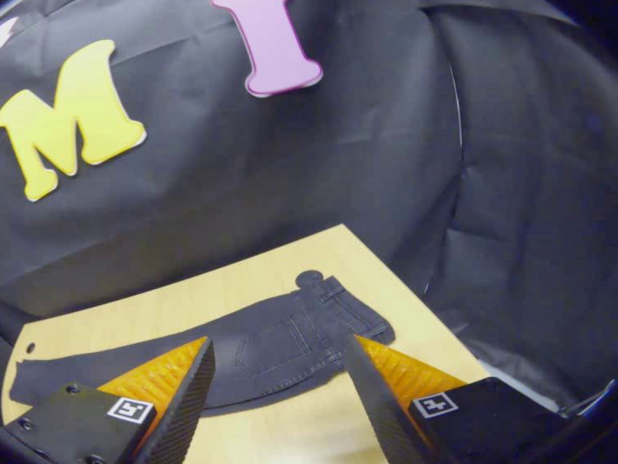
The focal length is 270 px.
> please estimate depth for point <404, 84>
roughly 0.503 m
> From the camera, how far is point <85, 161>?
roughly 0.366 m
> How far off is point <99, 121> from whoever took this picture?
roughly 0.344 m
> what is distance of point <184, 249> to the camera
roughly 0.526 m
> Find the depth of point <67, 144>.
roughly 0.334 m
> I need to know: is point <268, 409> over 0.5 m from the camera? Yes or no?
no
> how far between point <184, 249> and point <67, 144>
roughly 0.373 m
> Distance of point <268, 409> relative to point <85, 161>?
roughly 0.595 m
